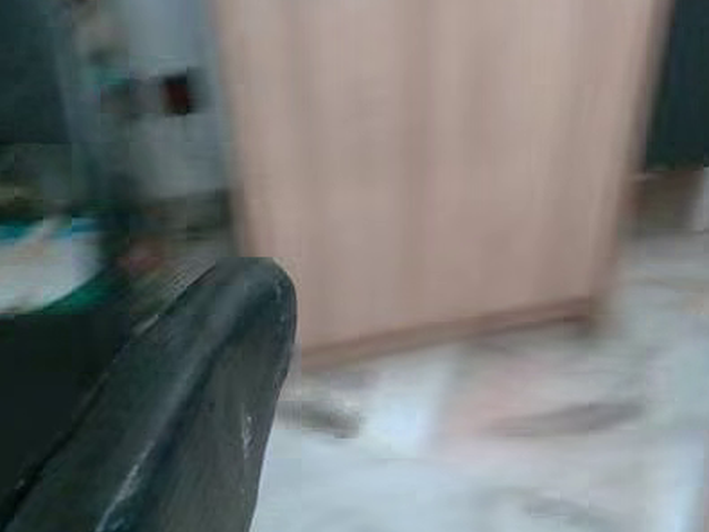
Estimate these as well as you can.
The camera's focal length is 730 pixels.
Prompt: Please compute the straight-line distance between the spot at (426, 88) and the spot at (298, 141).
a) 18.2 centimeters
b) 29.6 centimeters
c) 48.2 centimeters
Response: a

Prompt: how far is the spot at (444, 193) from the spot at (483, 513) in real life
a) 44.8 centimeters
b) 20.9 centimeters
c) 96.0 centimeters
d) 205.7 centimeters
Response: a

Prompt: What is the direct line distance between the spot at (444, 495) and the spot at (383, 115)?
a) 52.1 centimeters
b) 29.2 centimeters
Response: a

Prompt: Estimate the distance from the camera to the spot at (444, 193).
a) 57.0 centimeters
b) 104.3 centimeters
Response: b

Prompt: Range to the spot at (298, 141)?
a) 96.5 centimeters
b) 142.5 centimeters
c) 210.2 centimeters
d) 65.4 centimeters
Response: a

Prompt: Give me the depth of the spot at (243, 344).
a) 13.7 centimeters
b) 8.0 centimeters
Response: b

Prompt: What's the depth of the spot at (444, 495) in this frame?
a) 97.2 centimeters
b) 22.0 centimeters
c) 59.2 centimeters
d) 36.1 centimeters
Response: a

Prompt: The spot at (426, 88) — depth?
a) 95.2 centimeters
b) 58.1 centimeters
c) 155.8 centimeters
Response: a

